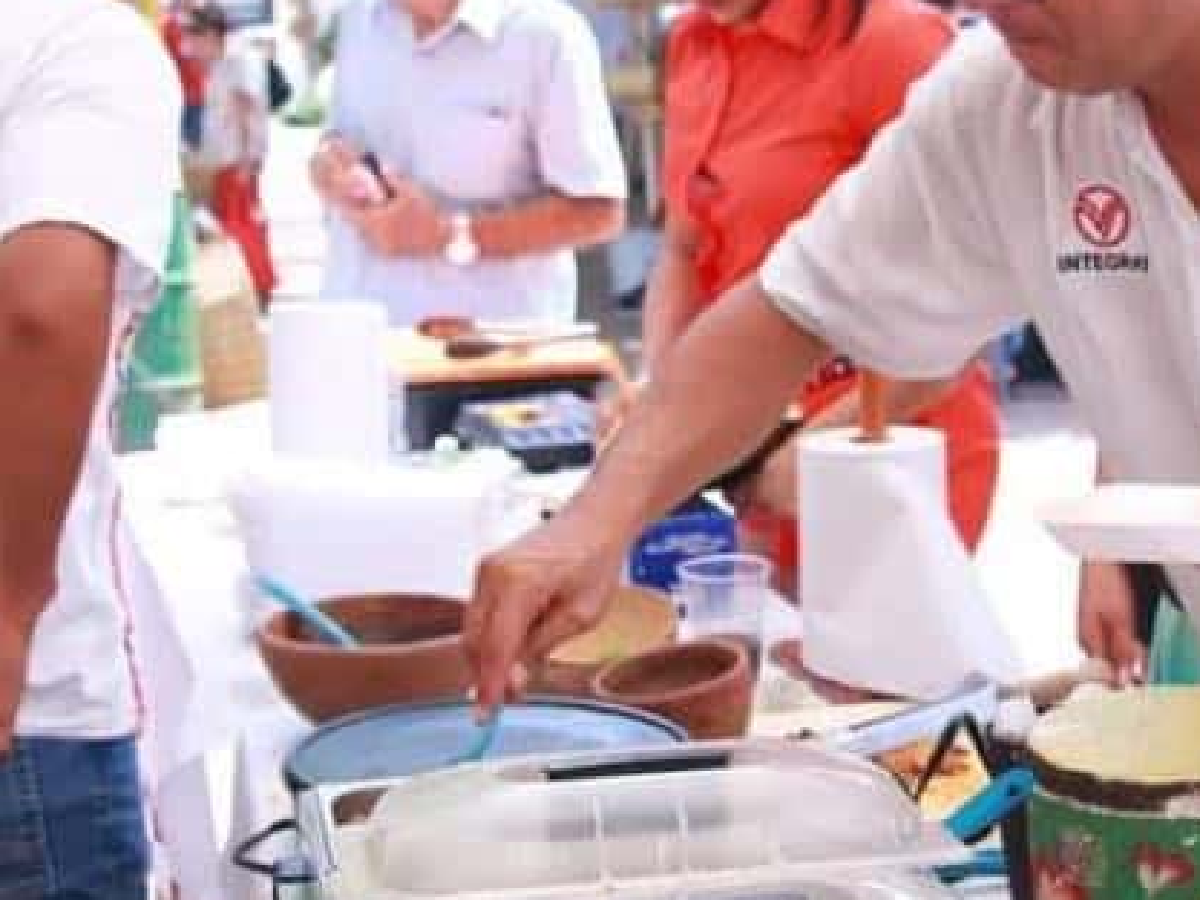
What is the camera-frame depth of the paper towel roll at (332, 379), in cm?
334.8
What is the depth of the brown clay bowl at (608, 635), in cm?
210.7
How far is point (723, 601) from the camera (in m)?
2.271
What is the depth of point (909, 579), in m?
2.172
